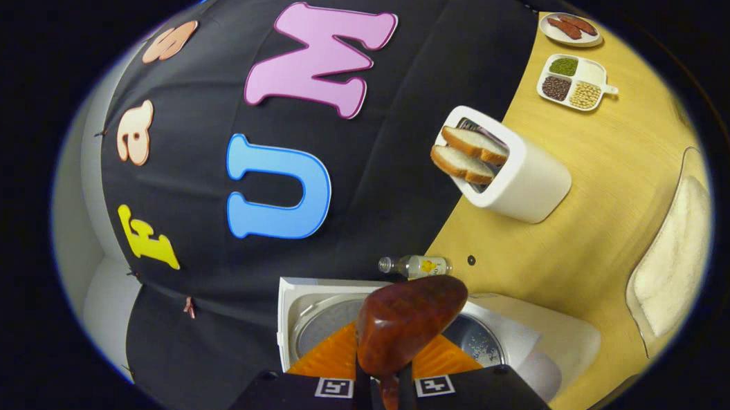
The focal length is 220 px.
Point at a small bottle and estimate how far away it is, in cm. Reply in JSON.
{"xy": [414, 265], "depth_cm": 50.8}
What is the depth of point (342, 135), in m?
0.479
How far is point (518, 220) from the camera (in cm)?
38.0
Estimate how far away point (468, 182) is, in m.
0.315
